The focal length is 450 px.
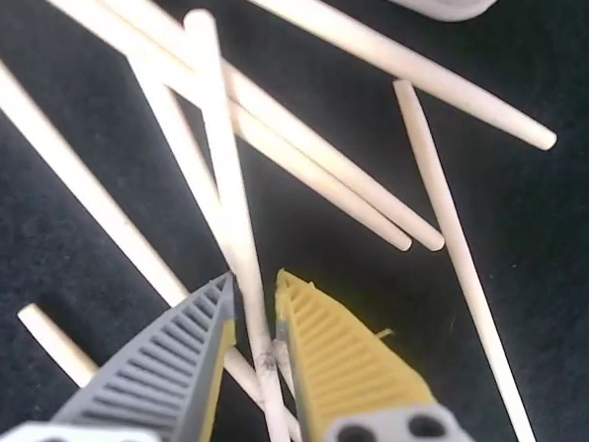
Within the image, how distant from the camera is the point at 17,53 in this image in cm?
11.0

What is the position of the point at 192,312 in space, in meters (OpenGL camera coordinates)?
(-0.026, -0.023, -0.112)

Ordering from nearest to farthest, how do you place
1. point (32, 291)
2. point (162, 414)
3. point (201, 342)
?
point (162, 414)
point (201, 342)
point (32, 291)

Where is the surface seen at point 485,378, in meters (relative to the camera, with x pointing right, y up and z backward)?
(0.071, -0.058, -0.167)

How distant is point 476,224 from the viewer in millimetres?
146

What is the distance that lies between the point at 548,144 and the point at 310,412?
115mm

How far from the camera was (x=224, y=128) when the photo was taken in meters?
0.12

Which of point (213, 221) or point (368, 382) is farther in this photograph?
point (213, 221)

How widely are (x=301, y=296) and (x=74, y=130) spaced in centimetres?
7.4

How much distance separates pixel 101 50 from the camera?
114mm

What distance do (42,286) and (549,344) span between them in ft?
0.56

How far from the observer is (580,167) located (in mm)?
149

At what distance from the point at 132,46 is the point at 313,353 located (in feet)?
0.29

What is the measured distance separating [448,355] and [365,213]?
0.06 metres

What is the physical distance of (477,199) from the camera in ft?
0.47

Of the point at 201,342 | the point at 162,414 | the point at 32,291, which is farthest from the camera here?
the point at 32,291

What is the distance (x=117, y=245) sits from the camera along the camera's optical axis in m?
0.13

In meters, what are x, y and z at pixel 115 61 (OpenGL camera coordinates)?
(-0.046, 0.041, -0.116)

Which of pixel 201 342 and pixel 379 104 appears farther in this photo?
pixel 379 104

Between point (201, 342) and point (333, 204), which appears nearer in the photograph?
point (201, 342)

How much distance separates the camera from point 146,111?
0.12m

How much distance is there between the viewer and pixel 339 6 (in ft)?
0.40
